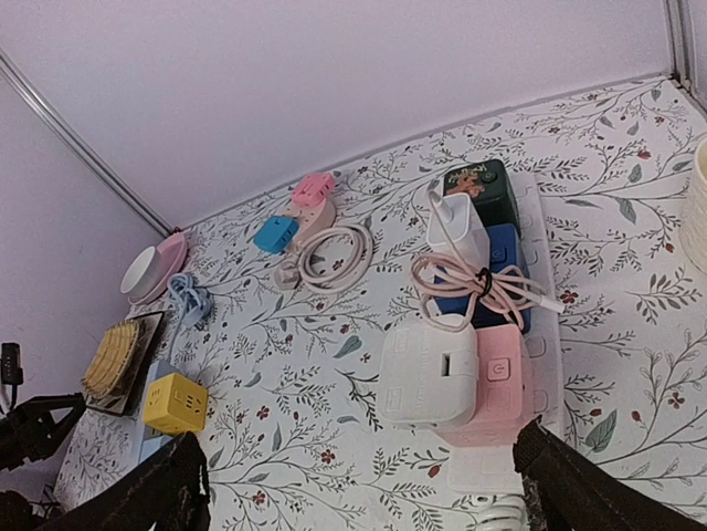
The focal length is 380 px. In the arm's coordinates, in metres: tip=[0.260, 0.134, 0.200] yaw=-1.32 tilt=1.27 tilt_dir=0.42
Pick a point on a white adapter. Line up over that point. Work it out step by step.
White adapter: at (428, 378)
Spot straight below the gripper: (490, 505)
Offset right in the picture ≈ -0.007 m
Offset up in the picture ≈ 0.065 m
Picture right, in the arm's axes = (cos(yaw), sin(yaw)) = (cos(-1.32), sin(-1.32)) = (0.248, -0.969)
Picture up, in the arm's axes = (-sin(yaw), cos(yaw)) = (0.969, 0.248)
Move = offset right × picture right + offset up × picture up = -0.007 × (0.248, -0.969) + 0.065 × (0.969, 0.248) = (0.061, 0.023) m
Goal = tip + move = (0.260, 0.134) + (0.061, 0.023) = (0.321, 0.157) m
Length of the move = √(0.061² + 0.023²) = 0.065 m
Lined up already (within 0.02 m)? 0.065 ≥ 0.02, so no
